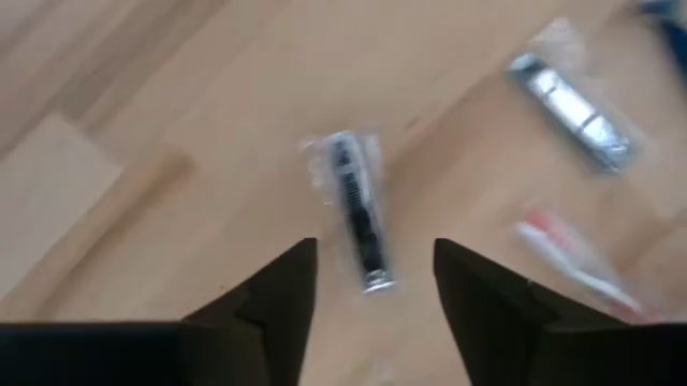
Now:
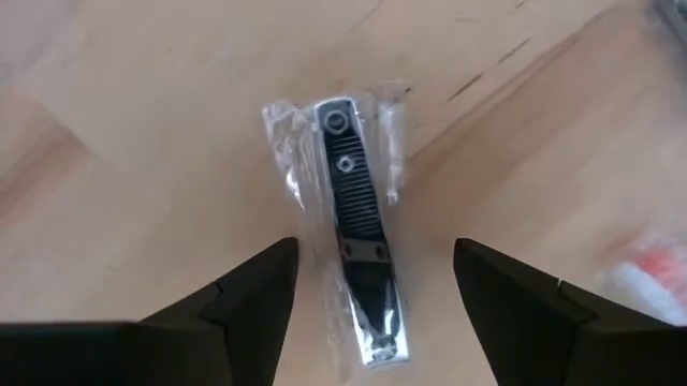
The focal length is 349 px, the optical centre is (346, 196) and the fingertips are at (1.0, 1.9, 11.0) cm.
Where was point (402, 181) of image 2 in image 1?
[382, 179]
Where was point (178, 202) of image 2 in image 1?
[249, 199]
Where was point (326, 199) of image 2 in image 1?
[337, 192]
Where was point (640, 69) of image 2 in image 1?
[508, 112]
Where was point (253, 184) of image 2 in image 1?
[293, 186]
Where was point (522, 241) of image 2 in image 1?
[454, 214]
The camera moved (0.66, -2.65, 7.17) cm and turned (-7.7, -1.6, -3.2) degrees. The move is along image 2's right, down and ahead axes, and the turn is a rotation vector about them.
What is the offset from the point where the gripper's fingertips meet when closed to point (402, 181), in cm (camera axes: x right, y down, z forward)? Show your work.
Same point in image 1: (382, 179)
Lens distortion: small
Without the rotation = (382, 179) rotated by (7.7, 1.6, 3.2) degrees = (395, 134)
Disparity in y = 134 − 181 = -47 px
Pixels from centre = 134 − 196 = -62 px
Depth = (focal length × move down − pixels from centre × move ahead) ÷ disparity = (349 × (-2.65) − (-62) × 7.17) ÷ (-47) = (-924.85 − (-444.54)) ÷ (-47) = -480.31 ÷ (-47) = 10.2 cm
Right of the camera = (x − centre x) × depth ÷ focal length = (402 − 346) × 10.2 ÷ 349 = 1.6 cm
Down from the camera = (y − centre y) × depth ÷ focal length = (181 − 196) × 10.2 ÷ 349 = -0.4 cm
Offset = (right, down, depth) − fingertips = (1.6, -0.4, 10.2) − (1.0, 1.9, 11.0) = (0.6, -2.3, -0.8) cm
Would closing now pinch that exact spot? no
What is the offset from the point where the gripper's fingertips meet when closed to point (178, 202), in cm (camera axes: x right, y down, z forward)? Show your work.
Same point in image 1: (249, 199)
Lens distortion: small
Without the rotation = (249, 199) rotated by (7.7, 1.6, 3.2) degrees = (260, 147)
Disparity in x = 260 − 178 = 82 px
Pixels from centre = 260 − 346 = -86 px
Depth = (focal length × move right − pixels from centre × move ahead) ÷ disparity = (349 × 0.66 − (-86) × 7.17) ÷ 82 = (230.34 − (-616.62)) ÷ 82 = 846.96 ÷ 82 = 10.3 cm
Right of the camera = (x − centre x) × depth ÷ focal length = (178 − 346) × 10.3 ÷ 349 = -5.0 cm
Down from the camera = (y − centre y) × depth ÷ focal length = (202 − 196) × 10.3 ÷ 349 = 0.2 cm
Offset = (right, down, depth) − fingertips = (-5.0, 0.2, 10.3) − (1.0, 1.9, 11.0) = (-6.0, -1.7, -0.7) cm
Would closing now pinch that exact spot? no
